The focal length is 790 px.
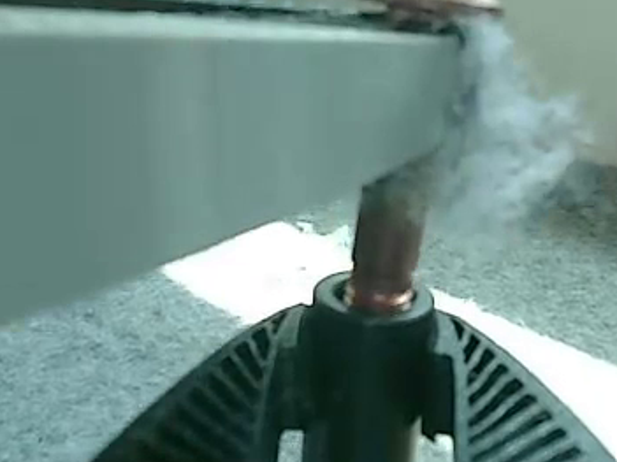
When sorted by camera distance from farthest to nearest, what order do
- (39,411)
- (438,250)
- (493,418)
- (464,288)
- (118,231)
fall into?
(438,250) → (464,288) → (39,411) → (493,418) → (118,231)

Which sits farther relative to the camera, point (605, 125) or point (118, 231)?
point (605, 125)

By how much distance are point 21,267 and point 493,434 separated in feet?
0.20

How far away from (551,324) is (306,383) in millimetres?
251

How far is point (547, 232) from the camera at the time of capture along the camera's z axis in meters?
0.42

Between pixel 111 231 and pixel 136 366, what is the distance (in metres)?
0.29

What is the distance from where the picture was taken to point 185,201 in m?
0.07

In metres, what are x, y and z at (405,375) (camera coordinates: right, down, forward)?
(0.015, 0.022, 0.122)

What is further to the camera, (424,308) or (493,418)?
(424,308)

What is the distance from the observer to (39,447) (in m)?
0.31

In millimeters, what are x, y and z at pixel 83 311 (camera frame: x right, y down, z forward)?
(-100, 36, 377)

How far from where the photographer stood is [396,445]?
125 millimetres

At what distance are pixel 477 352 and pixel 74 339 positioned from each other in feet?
0.90

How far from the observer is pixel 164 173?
6.7 cm

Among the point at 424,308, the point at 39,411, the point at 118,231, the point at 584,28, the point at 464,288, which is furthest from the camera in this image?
the point at 584,28

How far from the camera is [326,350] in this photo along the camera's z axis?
12.3 centimetres

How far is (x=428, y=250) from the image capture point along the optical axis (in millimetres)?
408

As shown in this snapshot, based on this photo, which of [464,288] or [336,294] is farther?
[464,288]

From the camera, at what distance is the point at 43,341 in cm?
35.9

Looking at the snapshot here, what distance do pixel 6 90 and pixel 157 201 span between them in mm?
16

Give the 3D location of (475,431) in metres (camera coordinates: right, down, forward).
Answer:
(0.021, 0.025, 0.099)

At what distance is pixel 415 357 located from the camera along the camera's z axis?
4.80 inches
